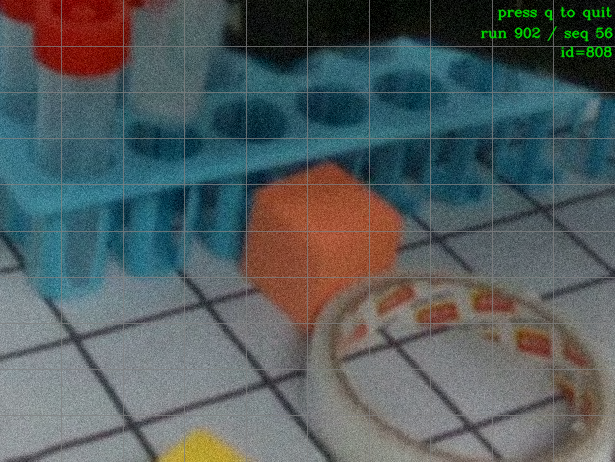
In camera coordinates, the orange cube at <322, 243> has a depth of 19 in.
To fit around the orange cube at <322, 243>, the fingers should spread 2 in.
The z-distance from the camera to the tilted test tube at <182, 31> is 18 in.
